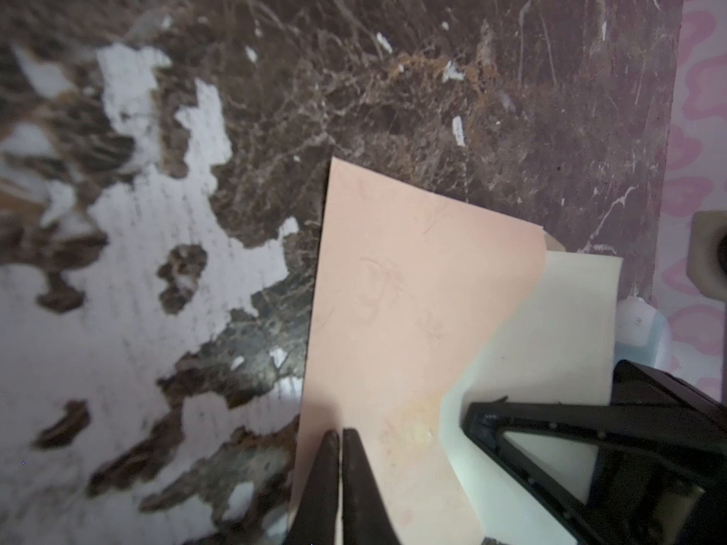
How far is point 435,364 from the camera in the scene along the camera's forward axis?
12.6 cm

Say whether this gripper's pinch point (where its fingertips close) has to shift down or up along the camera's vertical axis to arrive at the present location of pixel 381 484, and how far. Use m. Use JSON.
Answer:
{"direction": "down", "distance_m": 0.022}

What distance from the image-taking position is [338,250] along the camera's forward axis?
3.59 inches

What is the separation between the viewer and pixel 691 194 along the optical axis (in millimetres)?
466

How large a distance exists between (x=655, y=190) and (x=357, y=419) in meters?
0.49

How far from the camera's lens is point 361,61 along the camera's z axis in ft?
0.30

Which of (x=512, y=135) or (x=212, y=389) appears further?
(x=512, y=135)

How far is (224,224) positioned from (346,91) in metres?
0.05

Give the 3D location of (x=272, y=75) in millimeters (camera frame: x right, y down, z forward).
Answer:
(-22, -45, 73)

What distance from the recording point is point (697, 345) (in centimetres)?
49.9

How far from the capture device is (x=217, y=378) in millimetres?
71

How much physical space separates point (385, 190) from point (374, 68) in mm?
34

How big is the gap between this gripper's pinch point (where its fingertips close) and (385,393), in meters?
0.03

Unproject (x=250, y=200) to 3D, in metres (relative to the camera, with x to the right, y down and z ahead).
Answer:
(-0.028, -0.016, 0.072)

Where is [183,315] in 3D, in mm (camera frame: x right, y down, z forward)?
(-40, 9, 65)

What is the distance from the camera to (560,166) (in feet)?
0.65

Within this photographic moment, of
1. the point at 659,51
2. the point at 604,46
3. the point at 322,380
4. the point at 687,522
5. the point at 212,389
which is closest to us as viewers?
the point at 212,389

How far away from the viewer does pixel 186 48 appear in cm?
6.0

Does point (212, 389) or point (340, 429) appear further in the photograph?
point (340, 429)

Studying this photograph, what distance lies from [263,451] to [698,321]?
0.66m

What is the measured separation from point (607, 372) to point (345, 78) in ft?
0.49

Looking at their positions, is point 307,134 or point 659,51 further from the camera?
point 659,51

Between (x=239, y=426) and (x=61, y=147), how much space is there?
0.07 meters

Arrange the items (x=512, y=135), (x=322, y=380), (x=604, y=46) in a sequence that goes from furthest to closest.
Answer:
(x=604, y=46), (x=512, y=135), (x=322, y=380)

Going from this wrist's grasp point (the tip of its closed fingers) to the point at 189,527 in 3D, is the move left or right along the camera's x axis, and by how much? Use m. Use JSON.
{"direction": "left", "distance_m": 0.033}

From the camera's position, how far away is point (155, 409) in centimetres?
6.3

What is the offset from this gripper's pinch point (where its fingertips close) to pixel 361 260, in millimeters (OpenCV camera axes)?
(8, -54, 4)
